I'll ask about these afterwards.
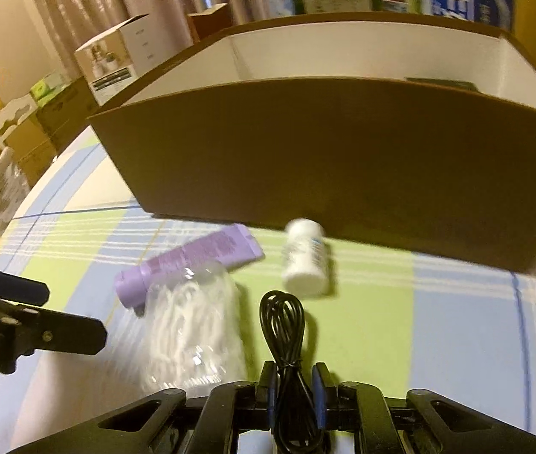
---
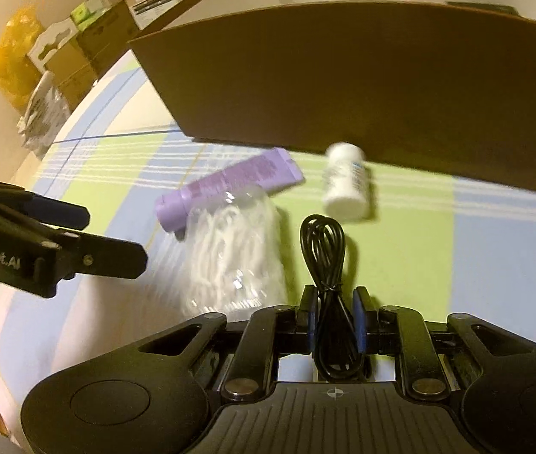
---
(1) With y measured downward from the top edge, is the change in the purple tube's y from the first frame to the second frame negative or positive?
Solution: Negative
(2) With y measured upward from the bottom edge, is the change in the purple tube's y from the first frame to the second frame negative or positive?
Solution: Positive
